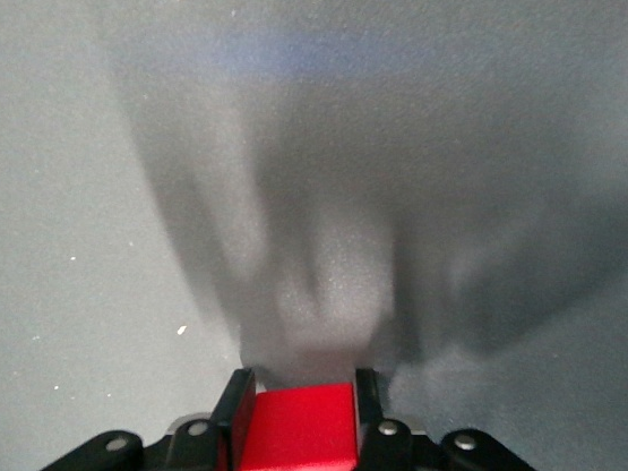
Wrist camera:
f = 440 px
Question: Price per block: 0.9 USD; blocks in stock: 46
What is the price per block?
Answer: 0.9 USD

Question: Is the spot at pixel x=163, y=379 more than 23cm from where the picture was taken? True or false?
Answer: False.

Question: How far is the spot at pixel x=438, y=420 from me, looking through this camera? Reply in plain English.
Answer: 15.7cm from the camera.

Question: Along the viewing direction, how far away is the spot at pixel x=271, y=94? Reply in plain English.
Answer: Its depth is about 11.7cm.

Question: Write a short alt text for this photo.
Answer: A red block sits between two black gripper fingers, with shadows across a plain grey surface.

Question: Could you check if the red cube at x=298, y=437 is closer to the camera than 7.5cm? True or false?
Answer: False.

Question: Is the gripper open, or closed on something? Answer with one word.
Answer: Closed

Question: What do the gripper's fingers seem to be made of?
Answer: Hard plastic

